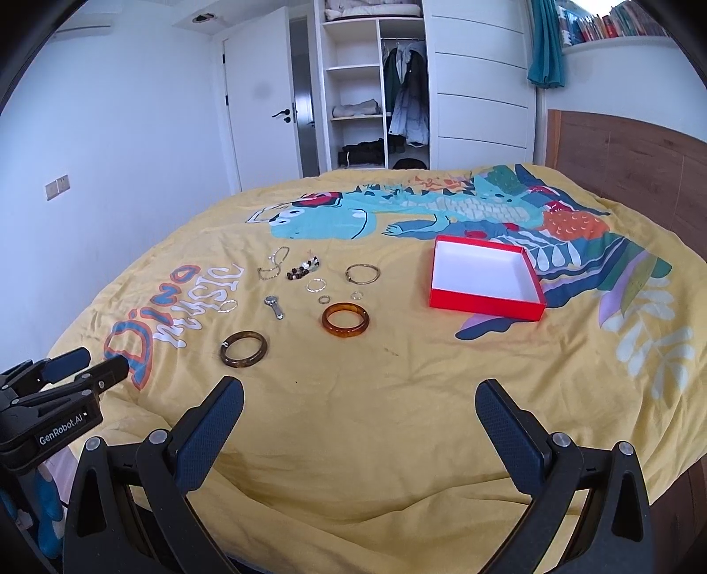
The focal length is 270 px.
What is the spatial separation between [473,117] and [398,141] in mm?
532

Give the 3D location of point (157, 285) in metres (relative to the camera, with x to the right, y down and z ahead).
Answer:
(-0.539, -0.044, 0.578)

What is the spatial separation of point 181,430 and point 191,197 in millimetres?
2391

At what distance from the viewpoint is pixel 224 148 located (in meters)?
2.069

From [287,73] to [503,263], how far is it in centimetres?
201.8

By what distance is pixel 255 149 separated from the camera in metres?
1.978

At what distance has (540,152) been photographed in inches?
52.13

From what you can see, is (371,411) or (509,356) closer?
(371,411)

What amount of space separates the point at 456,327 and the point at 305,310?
10.05 inches

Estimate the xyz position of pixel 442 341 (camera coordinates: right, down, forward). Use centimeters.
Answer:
(11.9, 5.9, 38.2)

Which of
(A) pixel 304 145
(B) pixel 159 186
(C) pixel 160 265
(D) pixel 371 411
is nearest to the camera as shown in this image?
(D) pixel 371 411

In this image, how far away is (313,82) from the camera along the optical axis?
5.356 ft

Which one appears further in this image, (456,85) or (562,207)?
(456,85)

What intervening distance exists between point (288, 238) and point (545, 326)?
0.639 metres

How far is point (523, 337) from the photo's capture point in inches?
14.52

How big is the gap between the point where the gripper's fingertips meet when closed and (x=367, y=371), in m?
0.230

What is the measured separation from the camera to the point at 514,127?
1.302 metres

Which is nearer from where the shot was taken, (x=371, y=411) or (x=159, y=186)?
(x=371, y=411)

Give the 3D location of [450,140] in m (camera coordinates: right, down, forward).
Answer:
(0.569, -1.019, 1.439)

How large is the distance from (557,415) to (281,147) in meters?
2.269

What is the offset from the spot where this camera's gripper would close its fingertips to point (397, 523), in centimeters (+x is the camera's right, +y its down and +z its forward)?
(3.5, 17.3, 6.3)

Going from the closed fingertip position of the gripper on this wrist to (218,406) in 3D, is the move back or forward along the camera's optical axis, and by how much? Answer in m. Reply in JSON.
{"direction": "back", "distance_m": 0.048}

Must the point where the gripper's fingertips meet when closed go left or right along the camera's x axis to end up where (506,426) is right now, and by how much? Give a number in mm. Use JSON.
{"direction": "right", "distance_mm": 48}

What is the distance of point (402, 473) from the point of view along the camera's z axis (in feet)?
0.782

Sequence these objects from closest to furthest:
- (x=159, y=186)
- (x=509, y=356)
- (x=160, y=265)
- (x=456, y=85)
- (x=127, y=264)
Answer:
(x=509, y=356) < (x=160, y=265) < (x=456, y=85) < (x=127, y=264) < (x=159, y=186)

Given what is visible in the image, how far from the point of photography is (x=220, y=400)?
8.3cm

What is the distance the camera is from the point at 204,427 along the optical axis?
0.070 metres
